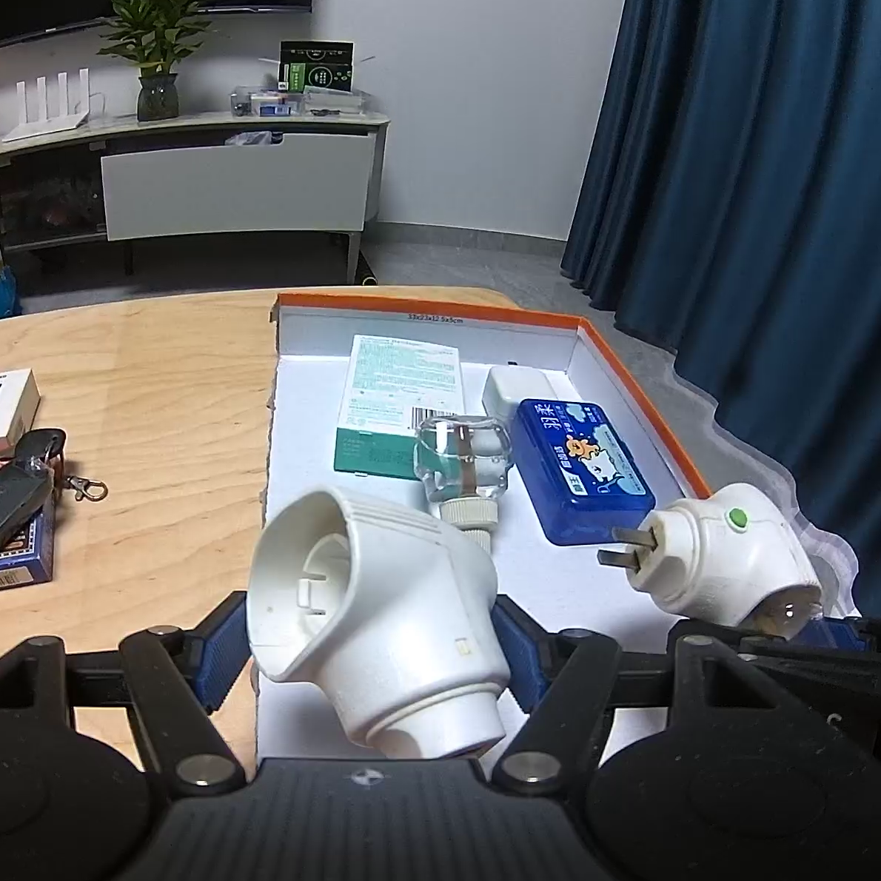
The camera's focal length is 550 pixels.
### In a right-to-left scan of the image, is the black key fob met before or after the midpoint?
after

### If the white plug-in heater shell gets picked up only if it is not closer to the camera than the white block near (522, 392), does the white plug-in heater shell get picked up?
no

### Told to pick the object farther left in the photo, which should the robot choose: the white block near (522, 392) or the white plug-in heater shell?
the white plug-in heater shell

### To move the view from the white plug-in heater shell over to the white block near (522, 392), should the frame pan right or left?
right

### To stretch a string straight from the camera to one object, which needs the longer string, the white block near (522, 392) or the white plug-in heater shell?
the white block

